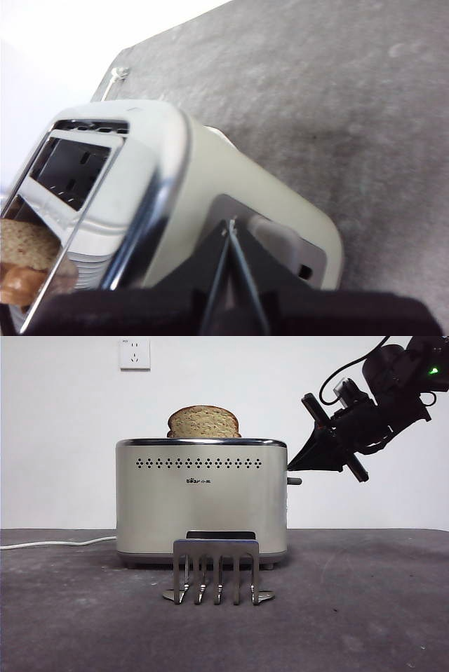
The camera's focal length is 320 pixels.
(1) Could you work out how far sideways the hand must move to line up with the single point near [230, 225]? I need it in cm. Just the number. Count right as positive.
Solution: -0.1
